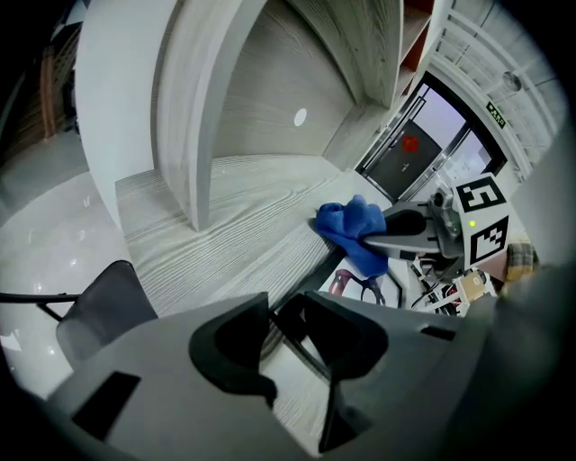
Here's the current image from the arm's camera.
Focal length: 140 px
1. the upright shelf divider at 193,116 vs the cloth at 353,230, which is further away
cloth
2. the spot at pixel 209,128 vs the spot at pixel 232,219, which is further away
spot at pixel 232,219
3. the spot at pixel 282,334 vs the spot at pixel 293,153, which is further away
spot at pixel 293,153
